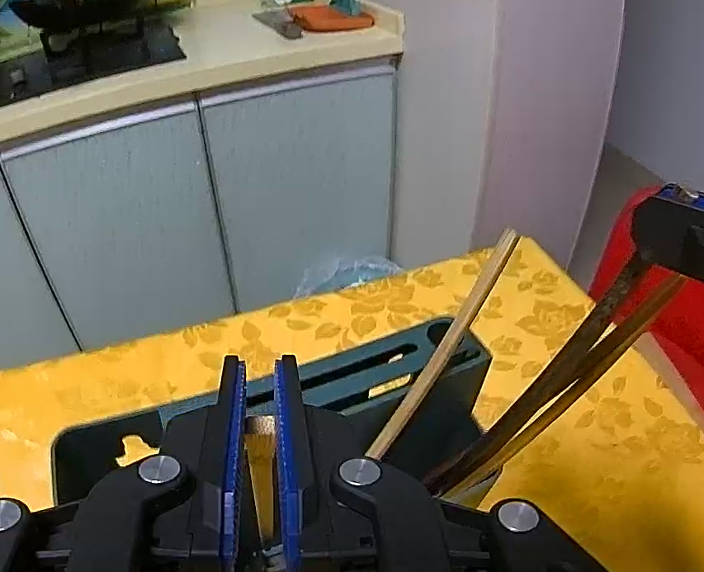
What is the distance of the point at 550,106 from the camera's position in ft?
2.52

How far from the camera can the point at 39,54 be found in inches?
34.72

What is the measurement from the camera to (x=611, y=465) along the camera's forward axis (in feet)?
1.20

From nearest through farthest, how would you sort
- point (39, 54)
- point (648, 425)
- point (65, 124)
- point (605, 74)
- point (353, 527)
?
point (353, 527) → point (648, 425) → point (65, 124) → point (605, 74) → point (39, 54)

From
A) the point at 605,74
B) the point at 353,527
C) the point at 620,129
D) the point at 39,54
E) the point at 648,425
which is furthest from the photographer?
the point at 620,129

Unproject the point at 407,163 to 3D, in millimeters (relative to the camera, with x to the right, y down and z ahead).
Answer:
(117, -248, 1013)

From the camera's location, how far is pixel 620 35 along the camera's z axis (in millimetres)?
738

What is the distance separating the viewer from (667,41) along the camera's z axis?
5.151 feet

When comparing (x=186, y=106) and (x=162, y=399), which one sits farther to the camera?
(x=186, y=106)

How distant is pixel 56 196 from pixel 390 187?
2.239ft

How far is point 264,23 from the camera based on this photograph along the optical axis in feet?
3.17

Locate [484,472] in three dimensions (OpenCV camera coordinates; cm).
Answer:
(7.5, 10.0, 25.6)

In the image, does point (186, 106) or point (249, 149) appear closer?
point (186, 106)

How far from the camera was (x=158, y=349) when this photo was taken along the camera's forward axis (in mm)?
447

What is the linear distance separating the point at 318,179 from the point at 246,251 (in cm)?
21.0

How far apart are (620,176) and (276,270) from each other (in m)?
1.63

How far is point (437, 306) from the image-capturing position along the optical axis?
50.1cm

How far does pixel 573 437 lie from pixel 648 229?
12.50 inches

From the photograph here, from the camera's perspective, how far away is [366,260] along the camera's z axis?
1.19 m

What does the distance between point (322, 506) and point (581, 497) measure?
0.35 m

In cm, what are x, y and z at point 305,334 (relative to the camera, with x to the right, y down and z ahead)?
(-4.2, 4.5, 47.0)

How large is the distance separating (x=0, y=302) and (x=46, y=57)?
0.54 meters

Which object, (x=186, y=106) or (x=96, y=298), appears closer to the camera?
(x=186, y=106)
